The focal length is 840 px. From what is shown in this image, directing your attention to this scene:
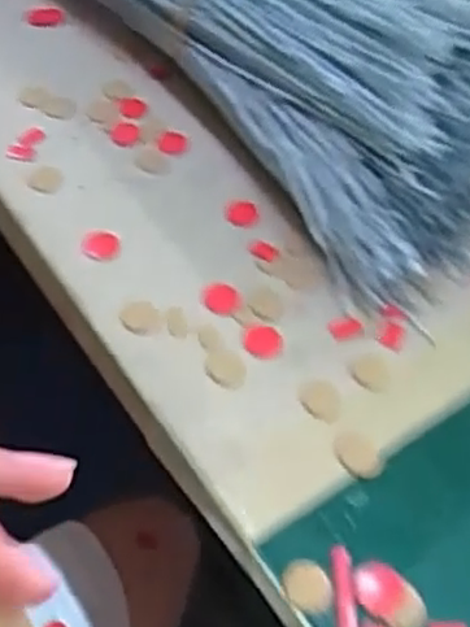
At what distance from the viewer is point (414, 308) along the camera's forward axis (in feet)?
1.036

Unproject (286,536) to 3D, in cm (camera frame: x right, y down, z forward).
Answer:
(1.5, 6.8, 26.9)

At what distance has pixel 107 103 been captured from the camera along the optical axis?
0.379m

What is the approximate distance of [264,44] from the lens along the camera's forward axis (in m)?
0.334

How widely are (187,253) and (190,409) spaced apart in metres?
0.067

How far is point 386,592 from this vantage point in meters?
0.261

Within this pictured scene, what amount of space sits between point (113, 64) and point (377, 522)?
24.5 centimetres

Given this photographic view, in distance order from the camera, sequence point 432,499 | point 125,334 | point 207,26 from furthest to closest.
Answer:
point 207,26, point 125,334, point 432,499

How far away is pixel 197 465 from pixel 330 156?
124 mm

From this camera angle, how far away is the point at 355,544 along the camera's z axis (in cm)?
26.9

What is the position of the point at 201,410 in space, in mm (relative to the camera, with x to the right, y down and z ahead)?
(-12, 33, 295)

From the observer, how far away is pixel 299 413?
0.961 ft

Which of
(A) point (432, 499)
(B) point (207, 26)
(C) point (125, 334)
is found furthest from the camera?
(B) point (207, 26)

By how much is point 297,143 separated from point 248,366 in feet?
0.299

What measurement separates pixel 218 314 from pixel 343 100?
0.093 meters

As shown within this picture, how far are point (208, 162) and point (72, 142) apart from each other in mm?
62

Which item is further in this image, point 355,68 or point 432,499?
point 355,68

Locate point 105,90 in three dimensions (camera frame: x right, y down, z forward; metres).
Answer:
(-0.060, -0.105, 0.383)

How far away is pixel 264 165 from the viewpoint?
0.348 m

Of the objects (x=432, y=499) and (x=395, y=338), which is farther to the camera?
(x=395, y=338)

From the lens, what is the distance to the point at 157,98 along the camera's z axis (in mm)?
384

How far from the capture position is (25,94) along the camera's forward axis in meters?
0.379
